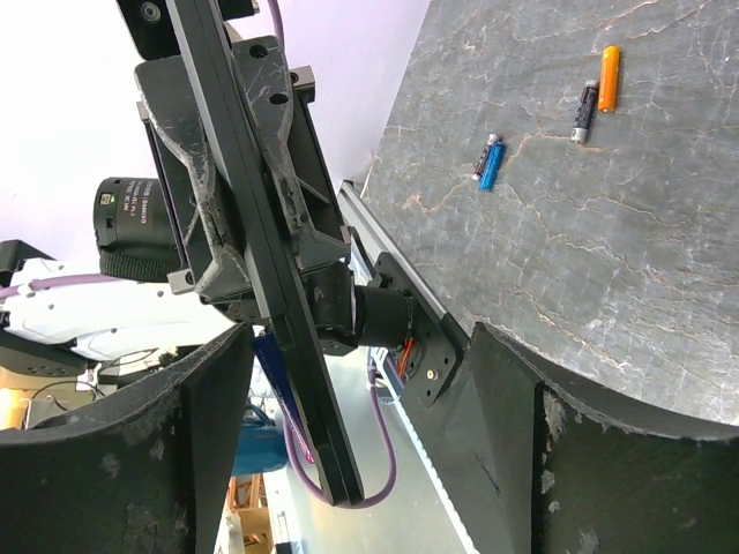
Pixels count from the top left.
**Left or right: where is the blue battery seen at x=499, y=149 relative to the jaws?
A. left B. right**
B. right

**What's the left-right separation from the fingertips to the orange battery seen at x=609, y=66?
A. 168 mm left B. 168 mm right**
B. 168 mm right

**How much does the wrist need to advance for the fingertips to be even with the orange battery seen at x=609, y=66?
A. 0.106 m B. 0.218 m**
B. 0.218 m

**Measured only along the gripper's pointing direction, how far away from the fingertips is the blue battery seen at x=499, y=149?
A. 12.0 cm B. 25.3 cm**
B. 25.3 cm

